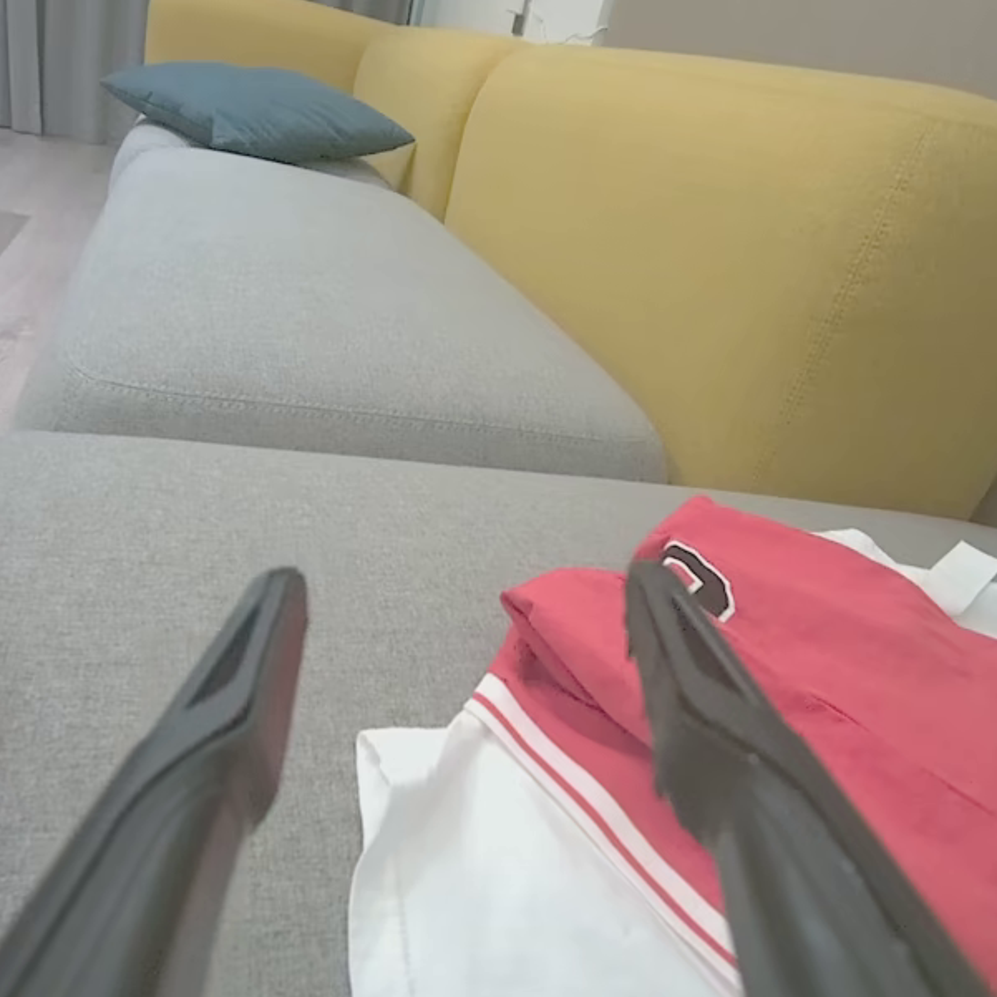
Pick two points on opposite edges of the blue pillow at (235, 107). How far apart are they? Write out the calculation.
Actual size ≈ 64.7 cm
Edges: (104, 86), (412, 137)
Apparent size = √((412 − 104)² + (137 − 86)²) = 312 px
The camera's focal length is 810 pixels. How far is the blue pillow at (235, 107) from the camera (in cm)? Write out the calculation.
Distance from the camera = focal length × actual size / apparent size = 810 × 64.7 / 312 = 168.0 cm
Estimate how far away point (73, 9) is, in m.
3.059
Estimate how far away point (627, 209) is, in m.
0.956
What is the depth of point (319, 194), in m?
1.256
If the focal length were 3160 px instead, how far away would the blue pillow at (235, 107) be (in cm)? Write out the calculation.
Distance from the camera = focal length × actual size / apparent size = 3160 × 64.7 / 312 = 655.3 cm
